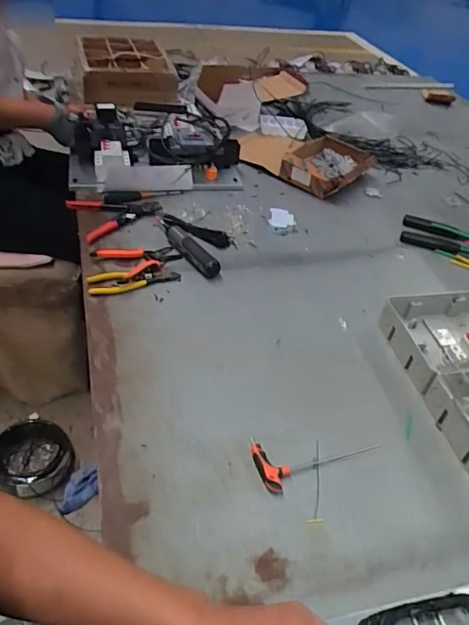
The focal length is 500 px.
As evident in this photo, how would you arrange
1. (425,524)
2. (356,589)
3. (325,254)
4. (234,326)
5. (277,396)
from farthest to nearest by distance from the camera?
1. (325,254)
2. (234,326)
3. (277,396)
4. (425,524)
5. (356,589)

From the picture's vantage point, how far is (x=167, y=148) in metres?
1.162

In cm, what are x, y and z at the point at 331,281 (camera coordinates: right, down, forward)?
(18.6, -6.0, 96.5)

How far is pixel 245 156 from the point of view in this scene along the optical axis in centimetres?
127.2

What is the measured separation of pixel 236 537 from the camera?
0.590m

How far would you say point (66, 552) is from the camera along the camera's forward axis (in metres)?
0.446

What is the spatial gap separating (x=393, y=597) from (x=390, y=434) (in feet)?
0.738

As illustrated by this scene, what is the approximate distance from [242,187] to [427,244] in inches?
17.20

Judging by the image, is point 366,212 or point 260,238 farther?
point 366,212

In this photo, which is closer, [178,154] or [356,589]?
[356,589]

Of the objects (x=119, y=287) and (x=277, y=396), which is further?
(x=119, y=287)

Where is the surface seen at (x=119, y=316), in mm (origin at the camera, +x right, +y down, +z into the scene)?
(-190, 7, 828)

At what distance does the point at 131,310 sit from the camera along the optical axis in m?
0.845

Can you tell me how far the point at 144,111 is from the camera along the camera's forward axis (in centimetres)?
138.6

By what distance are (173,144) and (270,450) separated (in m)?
0.782

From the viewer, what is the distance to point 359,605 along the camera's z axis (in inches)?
21.58

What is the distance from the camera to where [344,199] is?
1.182 m

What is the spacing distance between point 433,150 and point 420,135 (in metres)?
0.067

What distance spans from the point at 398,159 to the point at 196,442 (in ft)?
3.435

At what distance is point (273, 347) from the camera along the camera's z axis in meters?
0.823

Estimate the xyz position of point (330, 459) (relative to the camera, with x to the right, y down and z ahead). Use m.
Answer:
(0.130, 0.200, 0.680)

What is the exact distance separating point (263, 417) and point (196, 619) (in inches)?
13.06

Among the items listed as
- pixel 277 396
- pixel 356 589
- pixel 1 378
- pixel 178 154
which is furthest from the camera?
pixel 1 378
